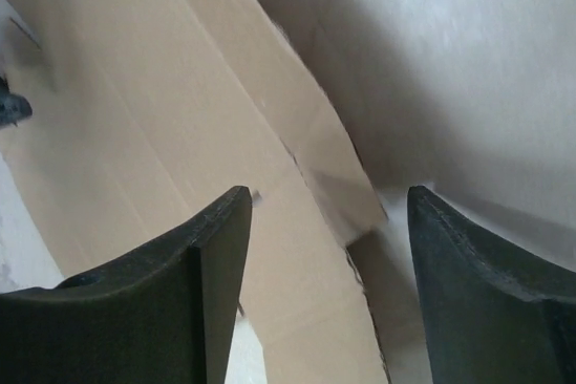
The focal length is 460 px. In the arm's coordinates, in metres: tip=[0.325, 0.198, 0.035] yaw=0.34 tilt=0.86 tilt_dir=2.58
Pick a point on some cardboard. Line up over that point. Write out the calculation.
Cardboard: pixel (184, 111)
Where the gripper would land: (358, 180)
Offset right in the picture ≈ -0.101 m
Offset up in the picture ≈ 0.014 m
Picture right, in the arm's axes = (cos(yaw), sin(yaw)) = (cos(0.34), sin(0.34)) = (0.943, 0.333)
Picture up, in the arm's axes = (-sin(yaw), cos(yaw)) = (-0.333, 0.943)
Move = offset right × picture right + offset up × picture up = -0.101 × (0.943, 0.333) + 0.014 × (-0.333, 0.943) = (-0.100, -0.020) m
Goal = tip + move = (0.325, 0.198) + (-0.100, -0.020) = (0.225, 0.178) m
Distance to move = √((-0.100)² + (-0.020)²) = 0.102 m
Lined up before moving (within 0.02 m)? 0.102 ≥ 0.02, so no
